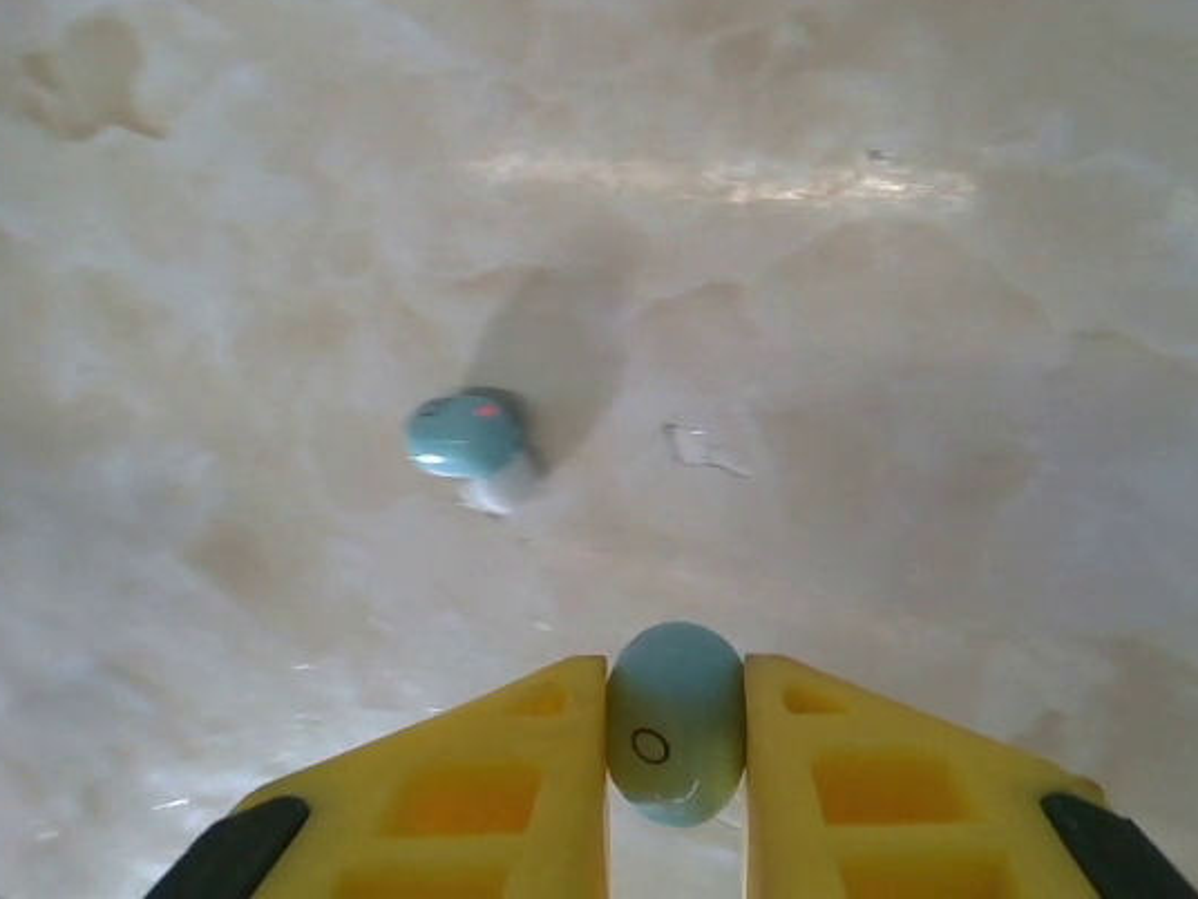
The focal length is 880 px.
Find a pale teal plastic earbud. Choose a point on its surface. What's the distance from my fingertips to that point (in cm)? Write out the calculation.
Where the fingertips would meet: pixel (672, 704), depth ~ 9.3 cm
Pale teal plastic earbud: pixel (671, 710), depth ~ 8.4 cm
Ahead = object depth - fingertip depth = 8.4 - 9.3 = -0.9 cm
Right of the fingertips ~ 0.0 cm
Down from the fingertips ~ -0.3 cm
Total distance = sqrt(ahead**2 + right**2 + down**2) = sqrt((-0.9)**2 + 0.0**2 + (-0.3)**2) = 0.9 cm
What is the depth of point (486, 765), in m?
0.07
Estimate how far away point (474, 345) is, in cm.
17.2
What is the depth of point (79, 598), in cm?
24.4
